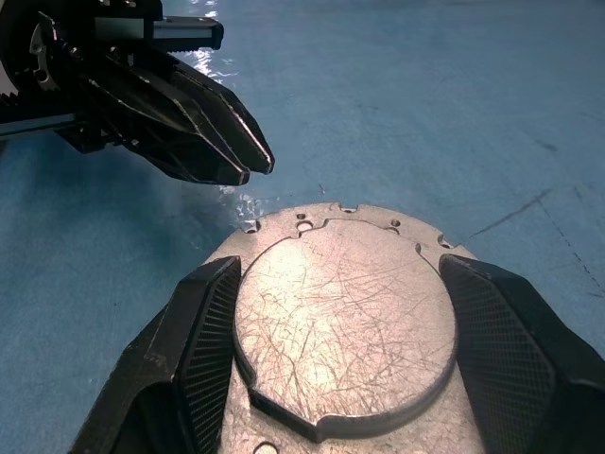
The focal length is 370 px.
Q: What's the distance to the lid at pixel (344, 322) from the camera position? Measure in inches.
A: roughly 3.5 in
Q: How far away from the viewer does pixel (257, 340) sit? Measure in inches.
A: roughly 3.4 in
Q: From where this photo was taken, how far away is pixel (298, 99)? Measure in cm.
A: roughly 24.7 cm
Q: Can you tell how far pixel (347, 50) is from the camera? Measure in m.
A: roughly 0.303 m
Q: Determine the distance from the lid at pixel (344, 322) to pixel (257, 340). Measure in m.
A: roughly 0.021 m
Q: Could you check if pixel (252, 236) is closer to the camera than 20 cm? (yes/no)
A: yes
